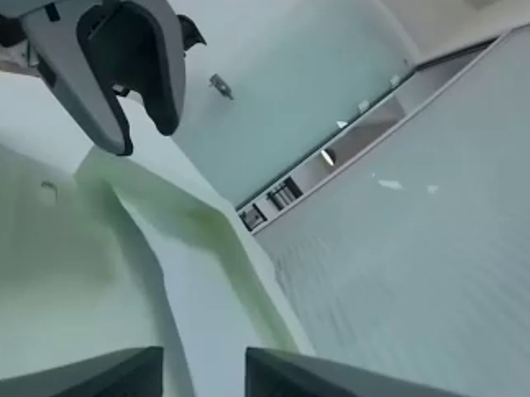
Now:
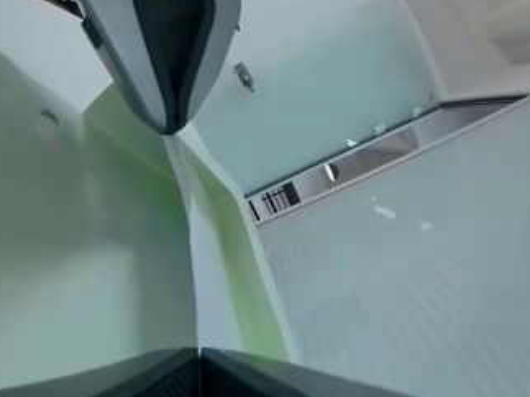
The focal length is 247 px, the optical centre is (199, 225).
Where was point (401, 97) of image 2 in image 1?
[376, 69]
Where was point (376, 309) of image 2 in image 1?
[393, 283]
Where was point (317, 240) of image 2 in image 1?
[327, 229]
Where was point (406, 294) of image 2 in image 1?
[419, 262]
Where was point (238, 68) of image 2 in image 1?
[214, 79]
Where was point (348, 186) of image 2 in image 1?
[346, 168]
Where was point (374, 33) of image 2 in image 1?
[335, 12]
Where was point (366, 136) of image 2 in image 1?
[353, 116]
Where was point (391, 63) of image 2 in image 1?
[358, 36]
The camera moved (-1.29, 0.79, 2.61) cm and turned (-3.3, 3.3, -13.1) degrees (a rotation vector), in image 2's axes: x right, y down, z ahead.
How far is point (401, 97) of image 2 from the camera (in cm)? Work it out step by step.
Match in image 1: (376, 69)
Lens distortion: too large to triangulate
Estimated depth ≈ 127.2 cm
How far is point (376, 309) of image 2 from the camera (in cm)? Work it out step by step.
Match in image 1: (393, 283)
Lens distortion: too large to triangulate
Estimated depth ≈ 32.8 cm
